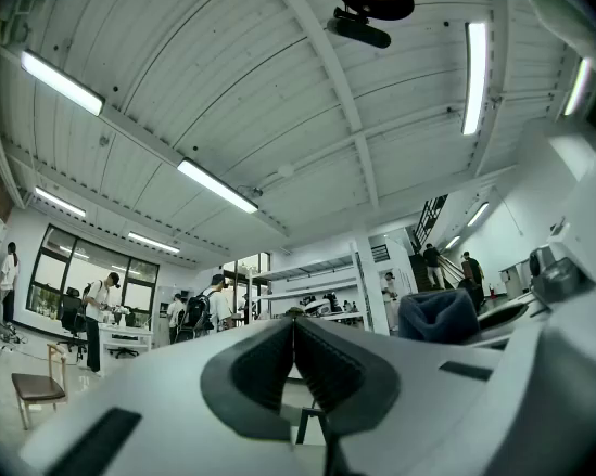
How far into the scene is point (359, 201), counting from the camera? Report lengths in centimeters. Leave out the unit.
296.0
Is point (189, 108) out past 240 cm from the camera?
No
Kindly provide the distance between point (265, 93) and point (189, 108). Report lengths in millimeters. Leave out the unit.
803
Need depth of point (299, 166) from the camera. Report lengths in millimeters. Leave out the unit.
2109
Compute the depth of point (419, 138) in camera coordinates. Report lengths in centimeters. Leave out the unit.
173.5
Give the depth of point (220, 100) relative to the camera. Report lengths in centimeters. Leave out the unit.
121.0
